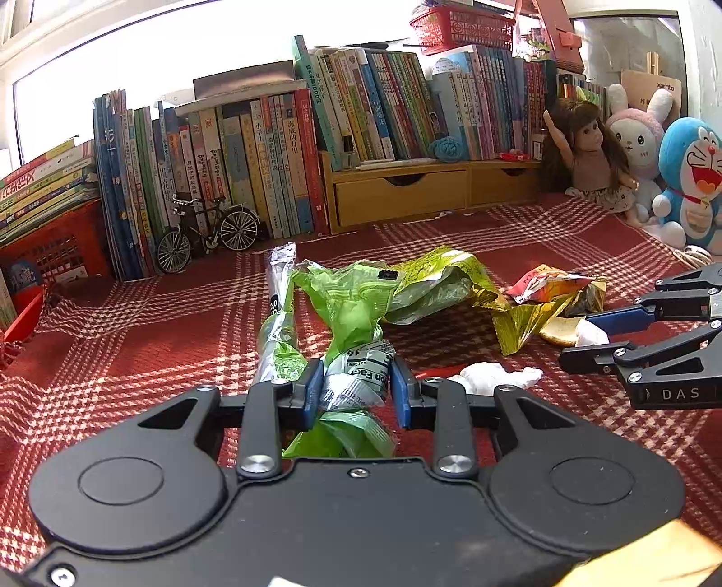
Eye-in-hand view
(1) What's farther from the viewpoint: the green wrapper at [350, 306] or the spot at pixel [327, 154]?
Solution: the spot at pixel [327, 154]
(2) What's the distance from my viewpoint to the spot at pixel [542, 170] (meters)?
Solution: around 0.571 meters
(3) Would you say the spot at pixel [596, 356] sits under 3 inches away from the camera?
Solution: nope
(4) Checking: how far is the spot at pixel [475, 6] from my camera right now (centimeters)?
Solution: around 47.7 centimeters
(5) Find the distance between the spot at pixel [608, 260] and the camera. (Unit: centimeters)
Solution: around 35.8 centimeters
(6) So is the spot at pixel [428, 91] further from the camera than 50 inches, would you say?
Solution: nope
